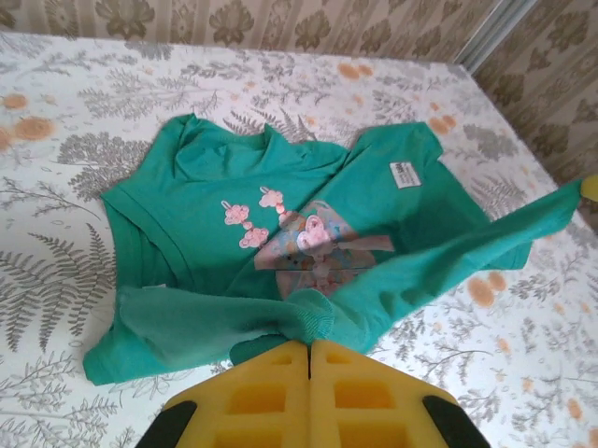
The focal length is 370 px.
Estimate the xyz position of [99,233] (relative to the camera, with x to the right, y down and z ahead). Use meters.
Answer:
(-0.182, 0.008, 0.325)

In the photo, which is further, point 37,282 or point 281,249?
point 281,249

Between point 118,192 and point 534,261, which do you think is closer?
point 118,192

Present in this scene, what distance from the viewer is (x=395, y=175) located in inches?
20.14

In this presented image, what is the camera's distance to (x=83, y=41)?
17.07 inches

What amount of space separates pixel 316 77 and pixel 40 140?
38.3 centimetres

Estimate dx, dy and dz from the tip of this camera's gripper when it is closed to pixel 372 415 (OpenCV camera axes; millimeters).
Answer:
(10, -3, -35)

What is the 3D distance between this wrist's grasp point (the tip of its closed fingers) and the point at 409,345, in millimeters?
325

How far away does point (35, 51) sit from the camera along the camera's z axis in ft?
1.316

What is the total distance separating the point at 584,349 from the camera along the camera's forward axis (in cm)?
47.7

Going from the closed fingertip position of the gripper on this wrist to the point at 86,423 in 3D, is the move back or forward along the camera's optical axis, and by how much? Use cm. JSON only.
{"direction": "forward", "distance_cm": 16.1}

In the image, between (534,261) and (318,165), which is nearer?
(318,165)

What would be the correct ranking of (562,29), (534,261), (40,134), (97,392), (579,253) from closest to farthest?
(97,392)
(40,134)
(534,261)
(579,253)
(562,29)

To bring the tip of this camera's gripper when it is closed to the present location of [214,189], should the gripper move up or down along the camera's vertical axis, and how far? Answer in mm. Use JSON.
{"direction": "up", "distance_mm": 71}

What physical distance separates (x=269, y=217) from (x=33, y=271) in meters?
0.217

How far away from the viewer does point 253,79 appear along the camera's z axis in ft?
1.681

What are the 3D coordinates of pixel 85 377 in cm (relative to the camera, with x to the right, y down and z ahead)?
(-16.1, 11.4, 26.8)

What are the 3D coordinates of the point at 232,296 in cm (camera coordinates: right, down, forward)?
(-6.4, 6.6, 33.4)

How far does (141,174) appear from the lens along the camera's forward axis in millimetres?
365

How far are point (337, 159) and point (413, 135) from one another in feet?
0.498

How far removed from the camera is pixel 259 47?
578 mm

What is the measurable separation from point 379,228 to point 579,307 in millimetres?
329

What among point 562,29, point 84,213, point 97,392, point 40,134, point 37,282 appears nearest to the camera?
point 97,392

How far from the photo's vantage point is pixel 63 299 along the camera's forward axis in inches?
11.36

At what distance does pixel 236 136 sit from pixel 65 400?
0.303m

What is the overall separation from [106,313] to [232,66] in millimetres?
369

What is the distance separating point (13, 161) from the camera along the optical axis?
33.0cm
